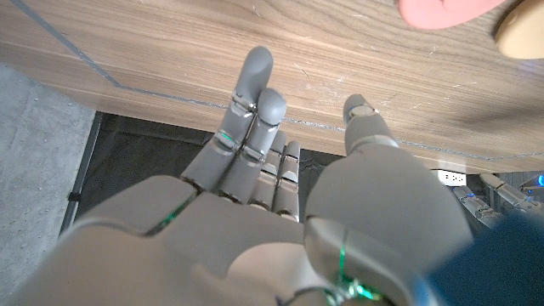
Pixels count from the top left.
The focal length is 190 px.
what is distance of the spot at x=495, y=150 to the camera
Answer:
49.4 cm
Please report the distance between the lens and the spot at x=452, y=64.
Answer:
23.4 cm
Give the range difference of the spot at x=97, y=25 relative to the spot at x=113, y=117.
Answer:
-40.3 cm
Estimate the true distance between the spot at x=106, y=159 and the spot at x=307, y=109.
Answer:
68.3 cm
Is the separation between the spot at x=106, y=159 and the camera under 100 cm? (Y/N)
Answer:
Y
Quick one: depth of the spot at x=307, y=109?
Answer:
40.9 cm
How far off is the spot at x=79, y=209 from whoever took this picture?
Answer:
61.1 cm
